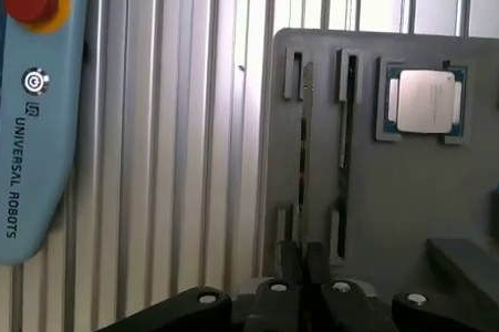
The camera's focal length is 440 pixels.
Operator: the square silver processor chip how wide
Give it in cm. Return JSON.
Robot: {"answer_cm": 3.8}
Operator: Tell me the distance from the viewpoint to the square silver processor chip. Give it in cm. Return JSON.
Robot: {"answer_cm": 29.3}
